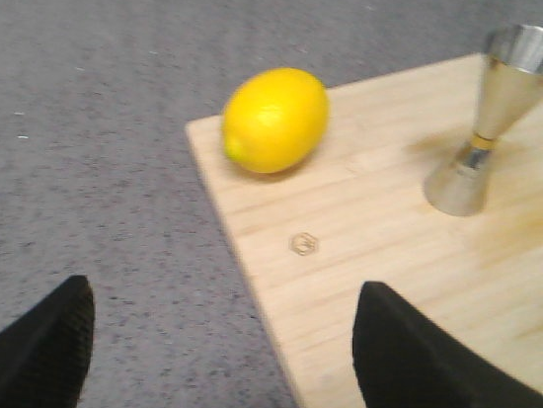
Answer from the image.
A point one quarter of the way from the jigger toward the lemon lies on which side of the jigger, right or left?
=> left
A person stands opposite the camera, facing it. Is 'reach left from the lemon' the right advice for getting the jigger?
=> yes
